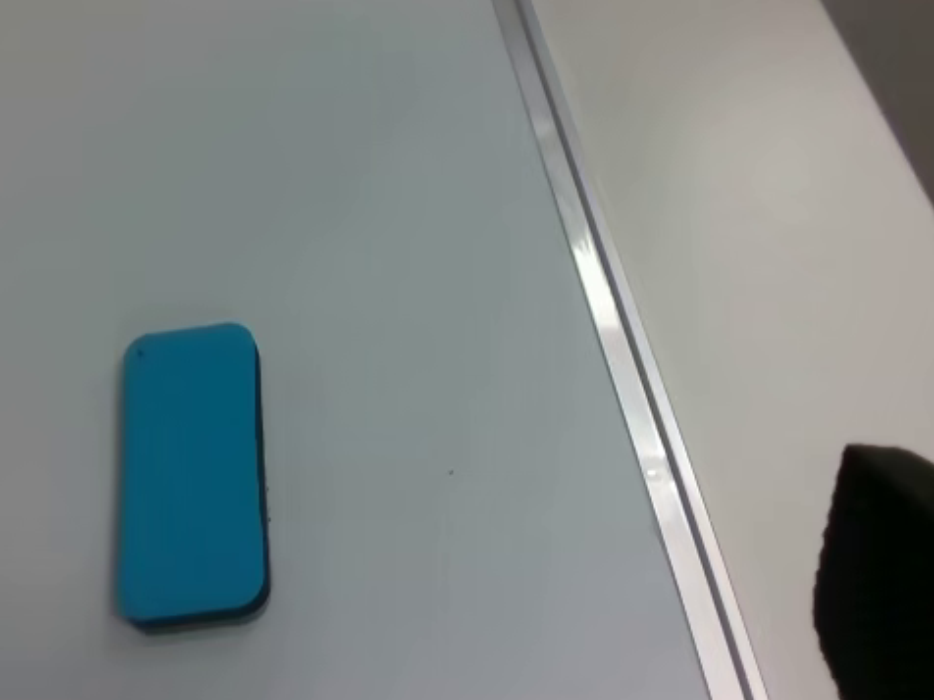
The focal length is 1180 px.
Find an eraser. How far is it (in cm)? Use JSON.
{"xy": [193, 473], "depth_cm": 41.3}
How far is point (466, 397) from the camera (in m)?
0.43
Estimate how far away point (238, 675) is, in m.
0.38
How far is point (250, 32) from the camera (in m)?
0.57
